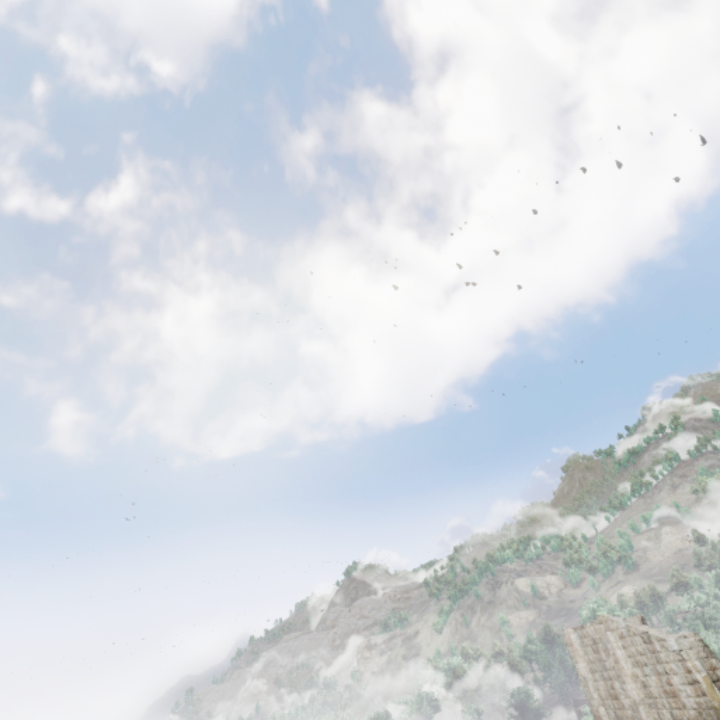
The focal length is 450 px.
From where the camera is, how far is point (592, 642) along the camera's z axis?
106ft

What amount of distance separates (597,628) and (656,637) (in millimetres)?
5455

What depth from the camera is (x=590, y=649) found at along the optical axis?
108ft

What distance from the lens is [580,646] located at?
33.9 m

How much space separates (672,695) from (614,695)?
5.77 m

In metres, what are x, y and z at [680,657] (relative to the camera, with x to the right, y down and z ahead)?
(16.43, 15.29, 25.47)

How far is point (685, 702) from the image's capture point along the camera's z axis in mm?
25421

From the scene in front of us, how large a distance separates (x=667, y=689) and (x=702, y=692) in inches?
102

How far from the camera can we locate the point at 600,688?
3223 centimetres

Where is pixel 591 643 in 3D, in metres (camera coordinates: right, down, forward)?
(15.34, 18.88, 32.58)

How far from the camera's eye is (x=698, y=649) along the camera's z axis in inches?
1012

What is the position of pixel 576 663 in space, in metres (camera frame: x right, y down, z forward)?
(14.89, 21.05, 33.98)

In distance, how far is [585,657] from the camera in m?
33.4

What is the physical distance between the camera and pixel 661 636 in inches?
1050

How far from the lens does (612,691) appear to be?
31.0 m
